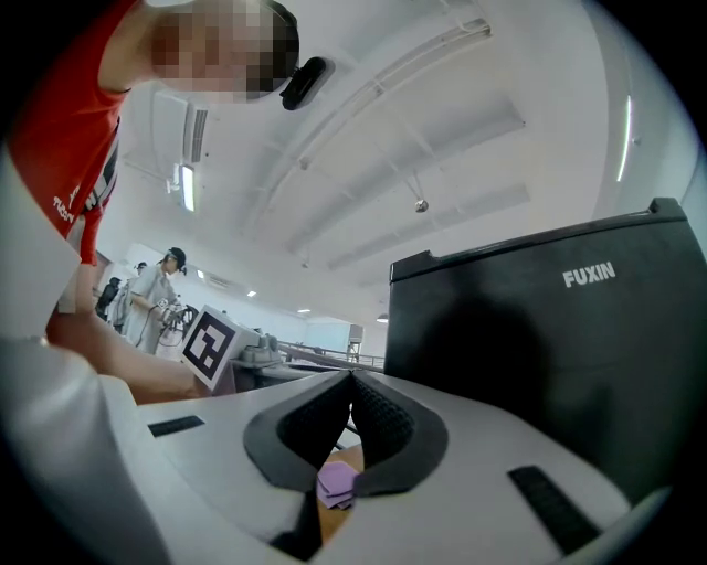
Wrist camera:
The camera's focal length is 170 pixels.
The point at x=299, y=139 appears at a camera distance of 1.8 m.
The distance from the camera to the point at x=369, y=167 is 2.3 m.
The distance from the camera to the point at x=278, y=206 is 3.2 m.
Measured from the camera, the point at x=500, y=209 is 2.4 m away.
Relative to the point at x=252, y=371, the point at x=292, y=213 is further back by 3.2 m.
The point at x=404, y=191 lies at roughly 2.7 m from the camera.
